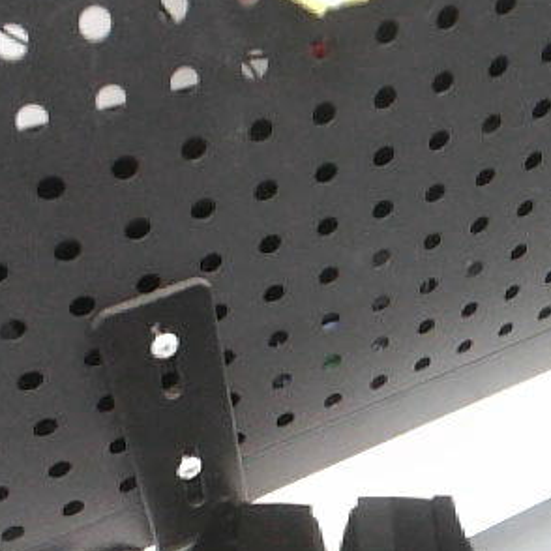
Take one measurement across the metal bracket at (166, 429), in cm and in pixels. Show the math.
Actual size ≈ 2.8 cm
Edge pixels: (128, 441), (230, 410)
Size in the image = sqrt((230 - 128)^2 + (441 - 410)^2) = 107 px
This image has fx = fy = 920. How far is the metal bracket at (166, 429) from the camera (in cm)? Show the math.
Depth = focal length * actual size / size in the image = 920 * 2.8 / 107 = 24.1 cm
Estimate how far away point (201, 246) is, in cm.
22.2
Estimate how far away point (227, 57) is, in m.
0.198
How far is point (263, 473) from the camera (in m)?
0.282
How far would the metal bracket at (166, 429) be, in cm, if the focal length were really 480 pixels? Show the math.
Depth = focal length * actual size / size in the image = 480 * 2.8 / 107 = 12.6 cm
